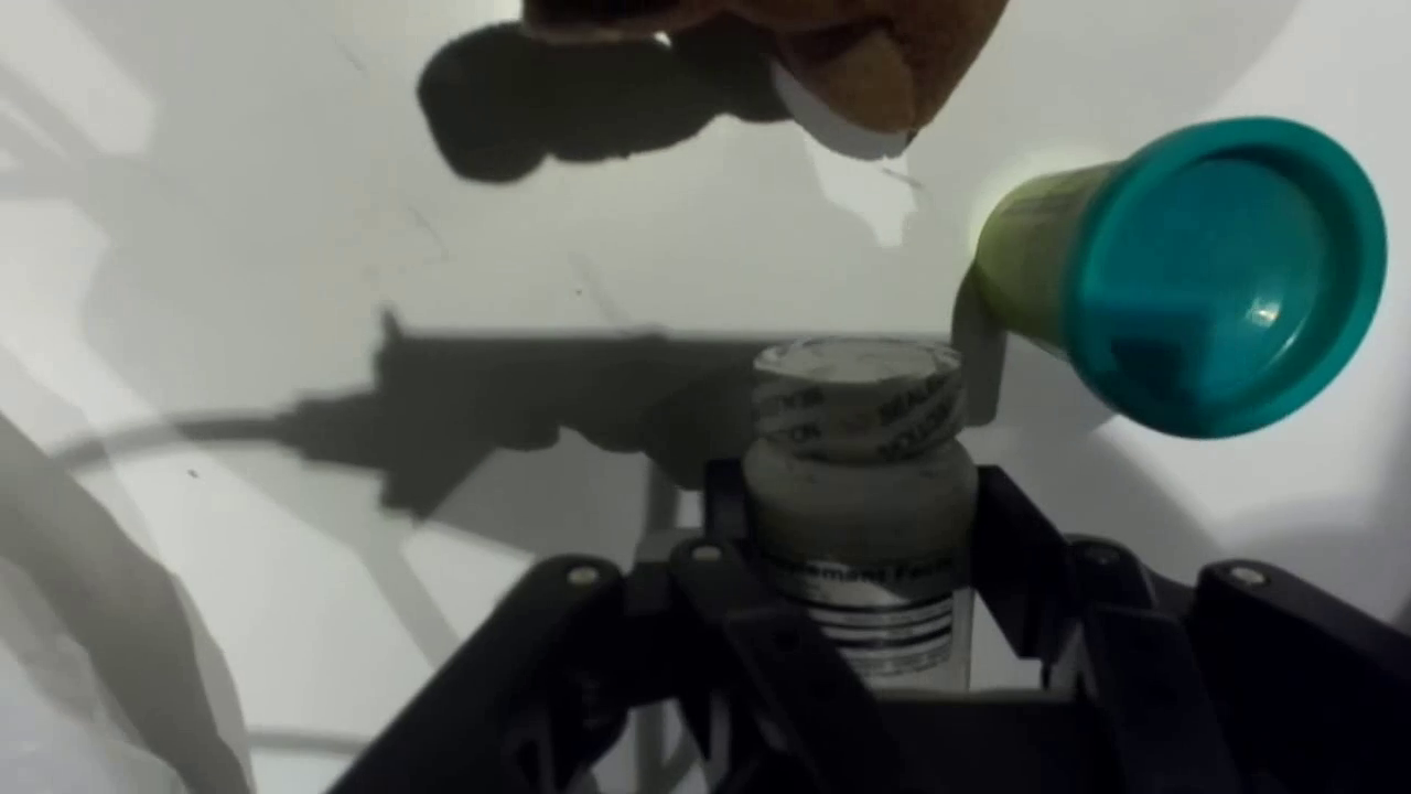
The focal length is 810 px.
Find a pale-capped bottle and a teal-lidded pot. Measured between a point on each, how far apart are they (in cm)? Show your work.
Pale-capped bottle: pixel (863, 525), depth ≈ 14.0 cm
Teal-lidded pot: pixel (1229, 277), depth ≈ 13.1 cm
Offset across the image ≈ 7.1 cm
Depth offset = 14.0 - 13.1 = 0.9 cm
Total distance = sqrt(offset across the image^2 + depth offset^2) = sqrt(7.1^2 + 0.9^2) = 7.2 cm
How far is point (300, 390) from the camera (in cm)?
17.2
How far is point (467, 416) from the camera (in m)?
0.177
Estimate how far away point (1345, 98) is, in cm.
17.7
